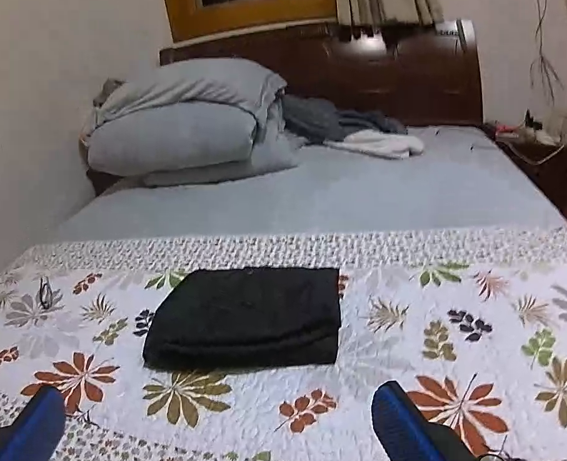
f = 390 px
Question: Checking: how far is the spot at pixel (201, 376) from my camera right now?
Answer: Roughly 530 mm

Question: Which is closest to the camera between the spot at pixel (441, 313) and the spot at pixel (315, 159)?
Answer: The spot at pixel (441, 313)

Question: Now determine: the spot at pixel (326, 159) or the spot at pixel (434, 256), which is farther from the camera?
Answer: The spot at pixel (326, 159)

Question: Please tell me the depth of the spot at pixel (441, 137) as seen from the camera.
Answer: Roughly 1659 mm

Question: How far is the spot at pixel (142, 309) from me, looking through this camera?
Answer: Roughly 712 mm

